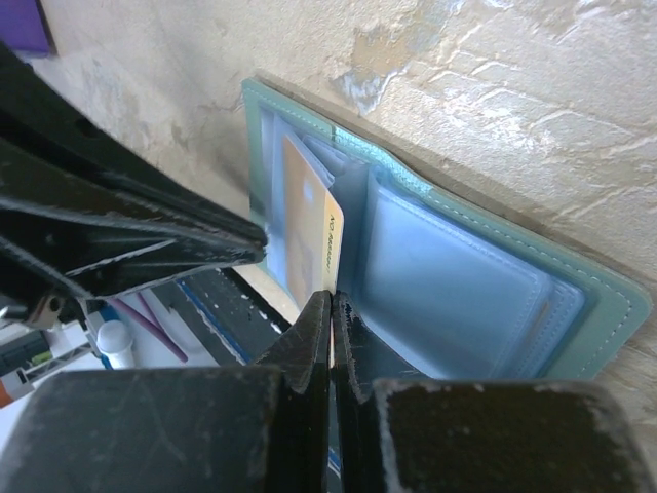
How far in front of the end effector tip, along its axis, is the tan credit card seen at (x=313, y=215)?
1.1 in
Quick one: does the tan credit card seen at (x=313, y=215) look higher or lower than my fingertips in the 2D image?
Higher
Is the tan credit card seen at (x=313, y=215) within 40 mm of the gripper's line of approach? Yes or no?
Yes
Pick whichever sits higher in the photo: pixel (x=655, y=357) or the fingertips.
The fingertips
